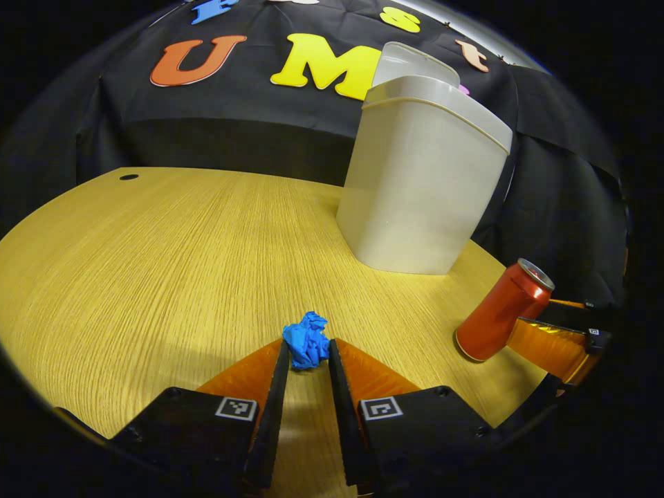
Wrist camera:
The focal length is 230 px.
Q: Tell me the distance between the camera and the spot at pixel column 389, row 212.
A: Approximately 0.229 m.
Q: Tell me the distance between the camera and the crumpled blue paper at column 306, row 340.
A: Approximately 0.129 m.
Q: Tell me the distance between the camera and the off-white plastic garbage bin at column 421, row 187.
A: Approximately 0.211 m.
Q: Tell me the distance between the camera and the wood-grain counter at column 148, row 277.
A: Approximately 0.139 m.
